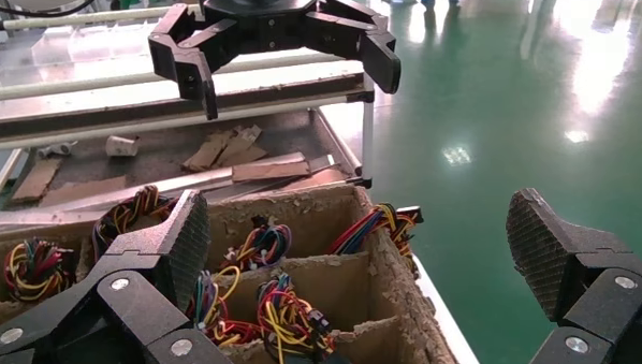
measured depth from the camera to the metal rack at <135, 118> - 0.977 m
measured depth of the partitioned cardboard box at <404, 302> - 0.373 m
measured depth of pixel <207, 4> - 0.290 m
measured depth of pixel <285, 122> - 1.647 m
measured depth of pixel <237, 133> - 1.564 m
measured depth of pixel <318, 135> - 1.563 m
